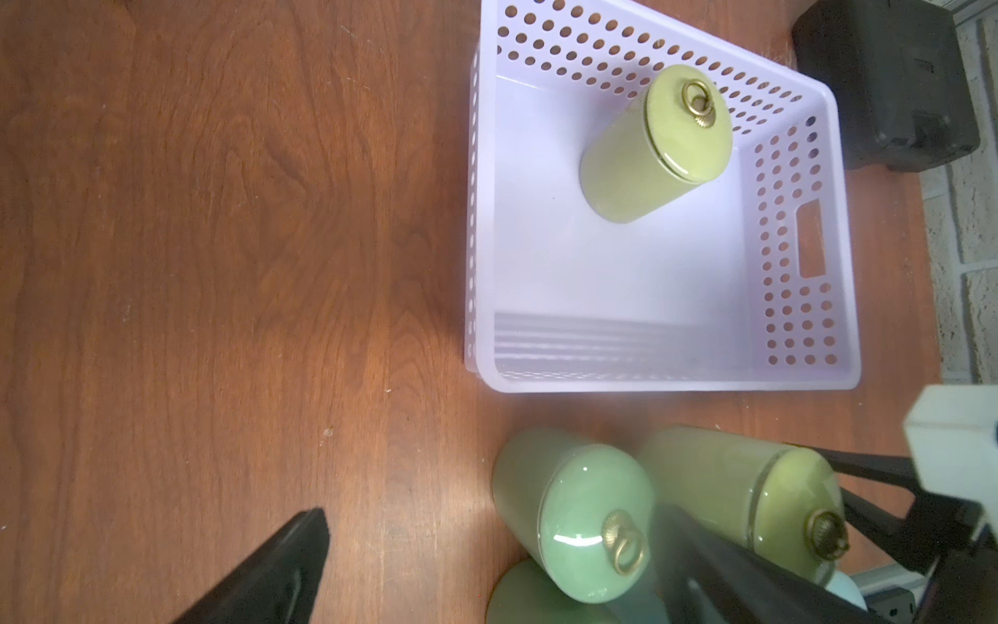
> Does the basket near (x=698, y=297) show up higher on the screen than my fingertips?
yes
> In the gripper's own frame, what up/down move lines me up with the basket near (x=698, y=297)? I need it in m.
down by 0.051 metres
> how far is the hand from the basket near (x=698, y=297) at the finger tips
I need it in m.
around 0.332 metres
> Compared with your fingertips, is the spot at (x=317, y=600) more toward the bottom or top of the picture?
bottom
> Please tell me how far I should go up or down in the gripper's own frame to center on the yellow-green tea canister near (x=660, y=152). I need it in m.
up by 0.075 metres
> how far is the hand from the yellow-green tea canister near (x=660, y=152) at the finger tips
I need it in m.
around 0.245 metres
